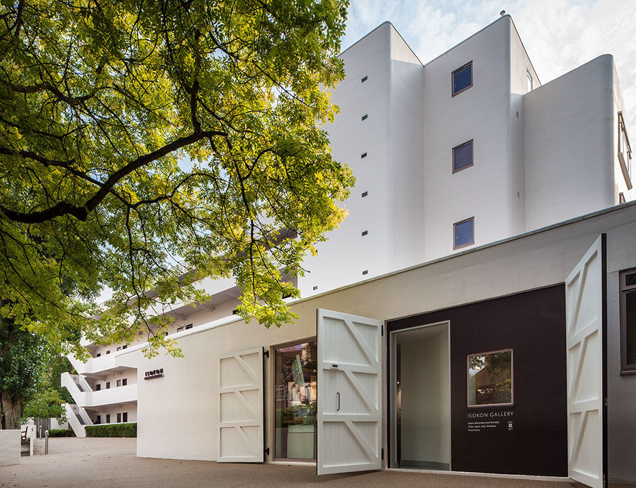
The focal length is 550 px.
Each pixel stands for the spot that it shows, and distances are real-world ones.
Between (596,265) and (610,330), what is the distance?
1351mm

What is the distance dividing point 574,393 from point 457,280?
2.53 meters

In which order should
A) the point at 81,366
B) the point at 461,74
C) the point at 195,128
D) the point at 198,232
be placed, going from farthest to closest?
the point at 81,366 > the point at 461,74 > the point at 198,232 > the point at 195,128

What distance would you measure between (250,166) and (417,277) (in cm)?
338

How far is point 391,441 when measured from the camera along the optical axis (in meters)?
9.15

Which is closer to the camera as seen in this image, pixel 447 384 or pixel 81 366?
pixel 447 384

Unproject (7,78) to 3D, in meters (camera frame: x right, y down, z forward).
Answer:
(-3.88, -2.07, 6.93)

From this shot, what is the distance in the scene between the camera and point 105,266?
999 cm

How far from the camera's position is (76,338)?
40.9 feet

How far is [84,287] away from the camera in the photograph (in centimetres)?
1236

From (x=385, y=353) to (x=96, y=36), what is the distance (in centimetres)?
653

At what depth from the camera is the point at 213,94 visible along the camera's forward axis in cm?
677

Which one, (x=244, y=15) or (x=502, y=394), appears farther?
(x=502, y=394)

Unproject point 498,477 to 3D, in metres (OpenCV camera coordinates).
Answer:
(2.38, 3.08, 7.32)

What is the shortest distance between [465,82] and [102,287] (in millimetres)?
11880

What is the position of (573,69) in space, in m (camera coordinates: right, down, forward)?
(6.71, -4.57, 14.53)

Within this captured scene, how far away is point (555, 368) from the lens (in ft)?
23.4

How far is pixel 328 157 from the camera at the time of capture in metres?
7.50

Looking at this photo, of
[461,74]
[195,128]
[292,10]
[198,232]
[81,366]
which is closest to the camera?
[292,10]

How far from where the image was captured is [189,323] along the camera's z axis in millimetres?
30375

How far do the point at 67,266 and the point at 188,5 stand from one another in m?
5.85

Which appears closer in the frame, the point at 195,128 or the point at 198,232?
the point at 195,128

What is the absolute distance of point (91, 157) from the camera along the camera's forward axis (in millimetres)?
8617
